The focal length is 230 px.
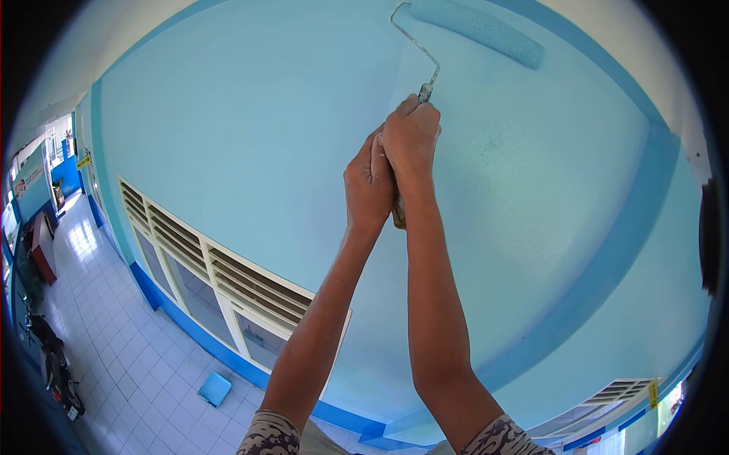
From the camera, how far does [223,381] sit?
179.6cm

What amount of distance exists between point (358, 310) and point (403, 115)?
595 mm

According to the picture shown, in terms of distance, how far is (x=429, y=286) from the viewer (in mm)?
244

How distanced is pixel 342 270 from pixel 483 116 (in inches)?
13.96

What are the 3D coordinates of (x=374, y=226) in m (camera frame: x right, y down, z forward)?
(0.016, -0.012, 0.280)

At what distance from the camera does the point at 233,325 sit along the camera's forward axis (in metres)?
1.182

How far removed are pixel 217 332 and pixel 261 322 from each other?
1.048 metres

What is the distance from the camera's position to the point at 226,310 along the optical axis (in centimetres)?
112.2

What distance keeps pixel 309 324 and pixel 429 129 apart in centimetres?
27.4

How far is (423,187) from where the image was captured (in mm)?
235

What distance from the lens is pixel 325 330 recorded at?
0.866 ft

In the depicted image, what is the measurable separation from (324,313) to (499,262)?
0.384 m

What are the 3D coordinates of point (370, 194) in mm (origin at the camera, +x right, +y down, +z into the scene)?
(11, -49, 269)

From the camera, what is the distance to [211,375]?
184.5 cm

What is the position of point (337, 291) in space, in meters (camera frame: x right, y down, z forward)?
(-0.028, 0.065, 0.271)

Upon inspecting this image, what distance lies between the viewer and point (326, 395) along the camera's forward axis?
1285 millimetres

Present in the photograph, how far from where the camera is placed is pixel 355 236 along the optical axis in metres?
0.279
